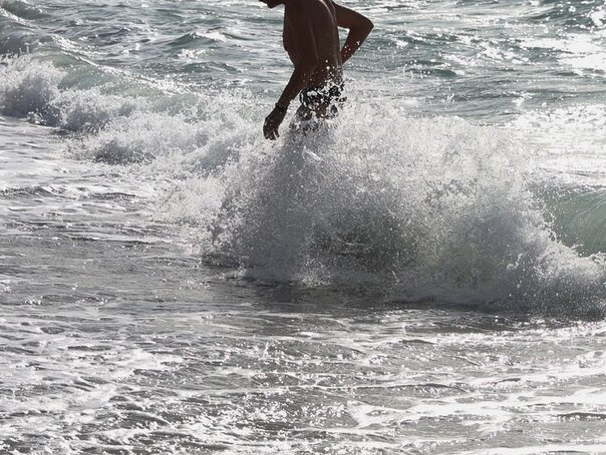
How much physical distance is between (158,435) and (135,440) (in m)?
0.11

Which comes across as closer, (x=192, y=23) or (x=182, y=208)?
(x=182, y=208)

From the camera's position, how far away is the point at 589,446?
752cm

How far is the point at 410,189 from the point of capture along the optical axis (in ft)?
40.3

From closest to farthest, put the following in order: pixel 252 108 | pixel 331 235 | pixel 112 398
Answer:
pixel 112 398, pixel 331 235, pixel 252 108

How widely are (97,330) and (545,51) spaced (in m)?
15.0

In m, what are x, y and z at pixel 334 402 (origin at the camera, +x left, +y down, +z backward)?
(-0.10, 0.57, -8.26)

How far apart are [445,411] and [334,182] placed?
4335mm

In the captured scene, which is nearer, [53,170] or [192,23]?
[53,170]

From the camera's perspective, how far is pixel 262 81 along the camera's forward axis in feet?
70.6

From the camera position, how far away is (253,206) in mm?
12502

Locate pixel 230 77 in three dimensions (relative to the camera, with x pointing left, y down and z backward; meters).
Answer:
(0.62, -1.29, -21.92)

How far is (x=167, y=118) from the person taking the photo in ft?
58.9

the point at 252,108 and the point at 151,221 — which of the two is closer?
the point at 151,221

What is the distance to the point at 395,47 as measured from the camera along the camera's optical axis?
82.7 ft

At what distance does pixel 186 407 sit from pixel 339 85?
474 cm

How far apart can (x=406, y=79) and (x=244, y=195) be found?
29.9 ft

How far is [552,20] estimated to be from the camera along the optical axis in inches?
1138

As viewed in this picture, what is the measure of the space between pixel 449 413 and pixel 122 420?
104 cm

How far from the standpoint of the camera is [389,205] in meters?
12.2

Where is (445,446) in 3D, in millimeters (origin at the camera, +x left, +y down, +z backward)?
(-419, 646, -7543)

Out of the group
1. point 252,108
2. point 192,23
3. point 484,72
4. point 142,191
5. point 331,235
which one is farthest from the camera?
point 192,23

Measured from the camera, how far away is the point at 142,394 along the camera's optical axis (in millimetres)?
8306
